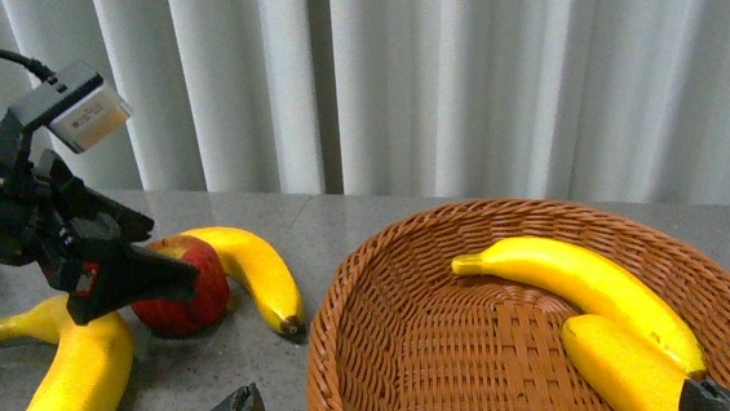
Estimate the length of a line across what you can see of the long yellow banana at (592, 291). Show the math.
Actual size ≈ 15.8 cm
Edges: (489, 247), (693, 335)
Size in the image = √((693 - 489)² + (335 - 247)²) = 222 px
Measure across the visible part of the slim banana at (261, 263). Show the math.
Actual size ≈ 3.7 cm
Edges: (240, 283), (276, 251)
Size in the image = √((276 - 240)² + (283 - 251)²) = 48 px
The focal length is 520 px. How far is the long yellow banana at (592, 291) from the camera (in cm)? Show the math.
Distance = focal length · actual size / size in the image = 520 · 15.8 / 222 = 37.0 cm
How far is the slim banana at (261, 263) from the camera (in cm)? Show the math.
Distance = focal length · actual size / size in the image = 520 · 3.7 / 48 = 40.1 cm
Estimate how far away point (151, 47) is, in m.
0.573
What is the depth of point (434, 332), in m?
0.362
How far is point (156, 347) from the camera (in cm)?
36.4
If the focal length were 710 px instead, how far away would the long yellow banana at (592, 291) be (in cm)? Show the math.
Distance = focal length · actual size / size in the image = 710 · 15.8 / 222 = 50.5 cm
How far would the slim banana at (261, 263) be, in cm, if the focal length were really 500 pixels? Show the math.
Distance = focal length · actual size / size in the image = 500 · 3.7 / 48 = 38.5 cm
